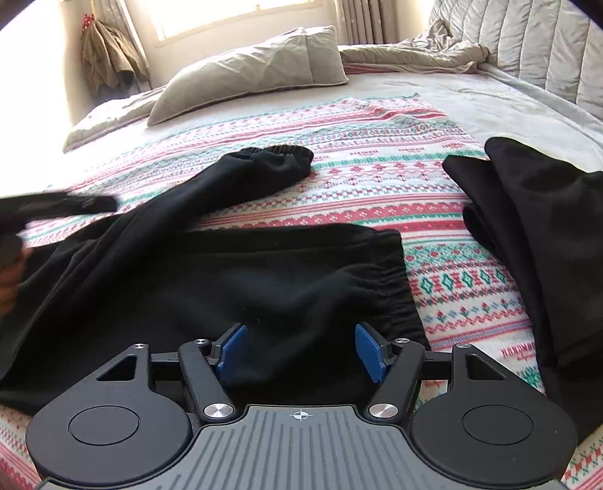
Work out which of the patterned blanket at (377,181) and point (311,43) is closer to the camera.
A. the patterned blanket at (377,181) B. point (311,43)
A

